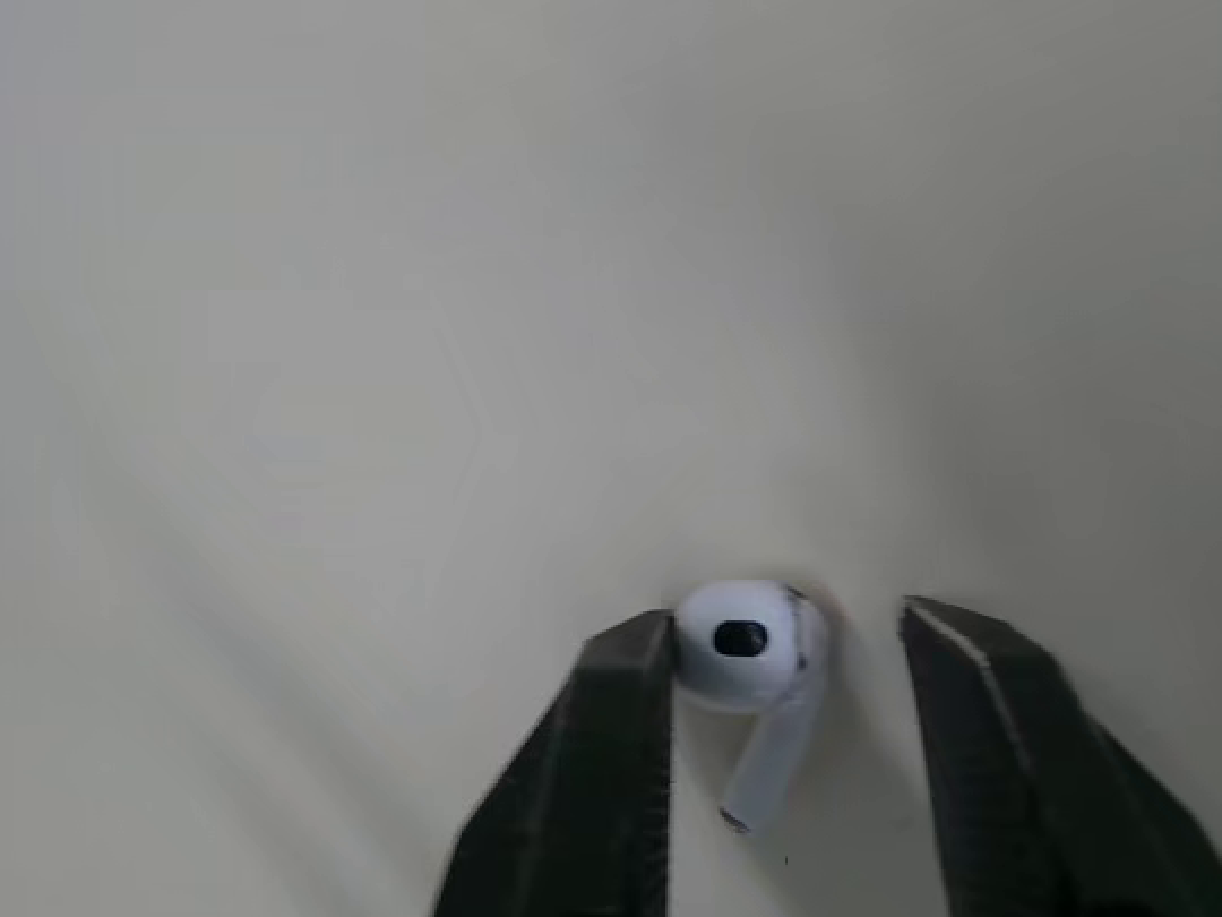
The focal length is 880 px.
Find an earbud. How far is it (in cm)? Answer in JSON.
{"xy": [752, 635], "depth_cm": 10.0}
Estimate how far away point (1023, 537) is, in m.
0.097
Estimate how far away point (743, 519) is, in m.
0.102
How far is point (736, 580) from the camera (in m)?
0.102
